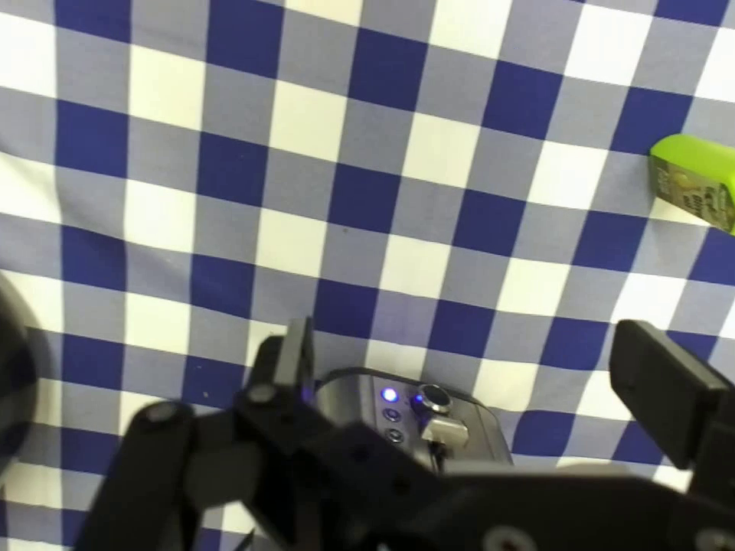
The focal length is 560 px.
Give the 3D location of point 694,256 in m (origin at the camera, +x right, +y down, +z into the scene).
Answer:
(0.236, -0.014, 0.410)

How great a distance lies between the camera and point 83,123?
0.357 m

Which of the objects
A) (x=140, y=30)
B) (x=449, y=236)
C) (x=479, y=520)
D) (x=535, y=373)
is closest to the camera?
(x=479, y=520)

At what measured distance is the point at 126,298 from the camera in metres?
0.401

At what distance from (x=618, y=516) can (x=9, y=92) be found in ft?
1.310

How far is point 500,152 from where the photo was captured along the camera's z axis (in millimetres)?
377

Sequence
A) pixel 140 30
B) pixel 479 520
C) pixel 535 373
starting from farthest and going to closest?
pixel 535 373 > pixel 140 30 > pixel 479 520

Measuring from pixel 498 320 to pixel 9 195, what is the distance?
35.2cm

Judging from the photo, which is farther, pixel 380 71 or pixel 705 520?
pixel 380 71

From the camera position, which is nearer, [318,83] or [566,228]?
[318,83]

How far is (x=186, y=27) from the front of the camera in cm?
34.0

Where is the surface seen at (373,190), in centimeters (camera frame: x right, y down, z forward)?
(0.4, -5.8, 38.2)

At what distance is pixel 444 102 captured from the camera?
1.194 ft

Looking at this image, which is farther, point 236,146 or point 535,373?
point 535,373

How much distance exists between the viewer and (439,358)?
432 millimetres

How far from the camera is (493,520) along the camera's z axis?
75 mm

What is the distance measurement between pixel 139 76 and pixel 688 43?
344 millimetres

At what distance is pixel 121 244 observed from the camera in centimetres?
38.6

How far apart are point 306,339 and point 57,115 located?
0.302 meters

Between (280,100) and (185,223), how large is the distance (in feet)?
0.347

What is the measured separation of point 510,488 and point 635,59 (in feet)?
1.151

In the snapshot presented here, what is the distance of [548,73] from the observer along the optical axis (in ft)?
1.183

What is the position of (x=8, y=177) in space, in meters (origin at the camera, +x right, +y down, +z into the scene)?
(-0.237, -0.065, 0.366)
